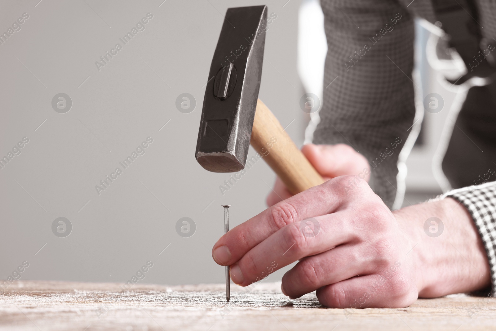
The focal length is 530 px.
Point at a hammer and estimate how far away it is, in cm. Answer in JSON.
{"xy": [245, 106], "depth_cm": 31.6}
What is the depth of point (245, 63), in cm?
32.1
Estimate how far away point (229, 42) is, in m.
0.331
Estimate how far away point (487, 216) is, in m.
0.344
